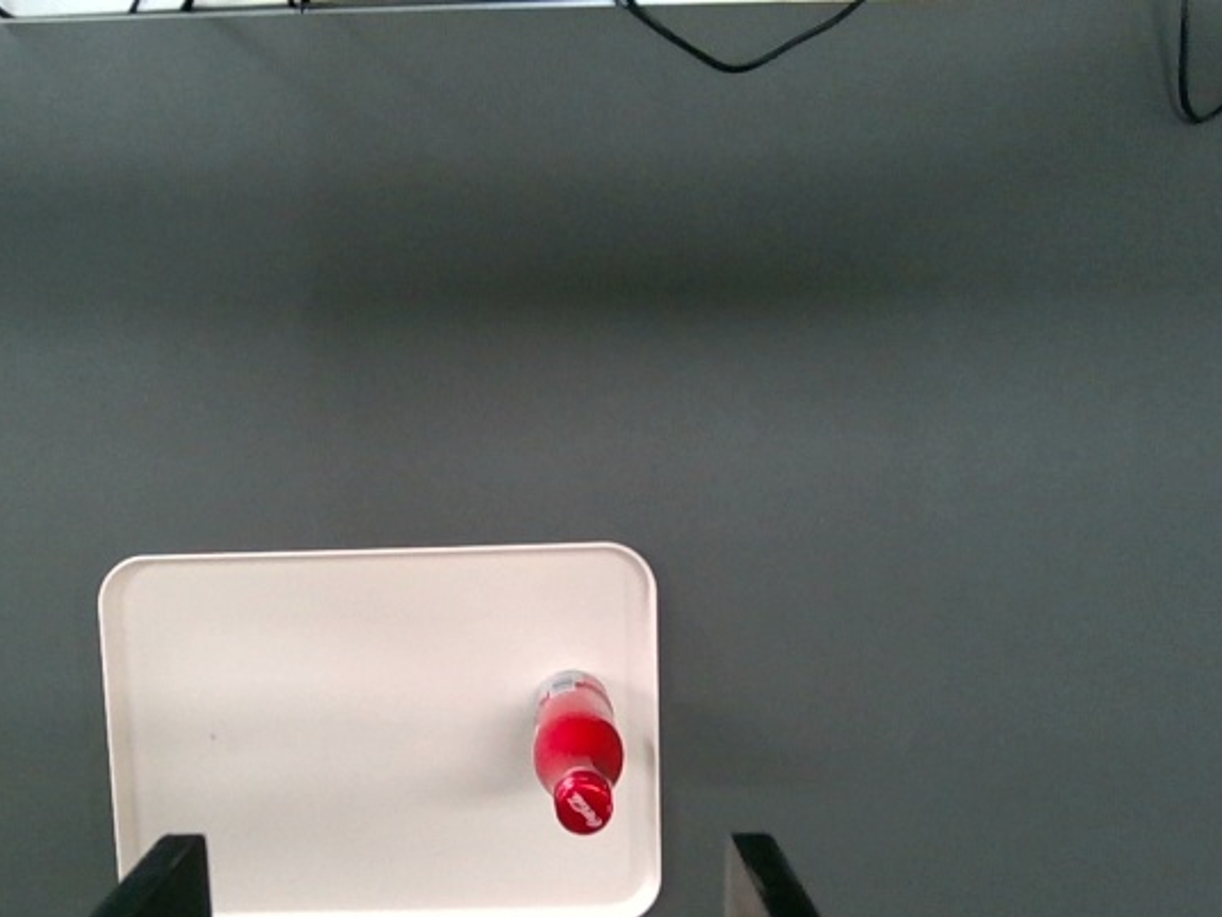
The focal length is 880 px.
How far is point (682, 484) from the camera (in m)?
0.60
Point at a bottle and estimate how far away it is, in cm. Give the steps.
Position in the image: (577, 740)
Edges: (534, 752), (623, 752)
Apparent size = 623 - 534 = 89 px
Physical size ≈ 4.8 cm
Distance = focal length · physical size / apparent size = 880 · 4.8 / 89 = 47.5 cm
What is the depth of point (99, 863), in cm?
62.9
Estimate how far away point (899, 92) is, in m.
0.59
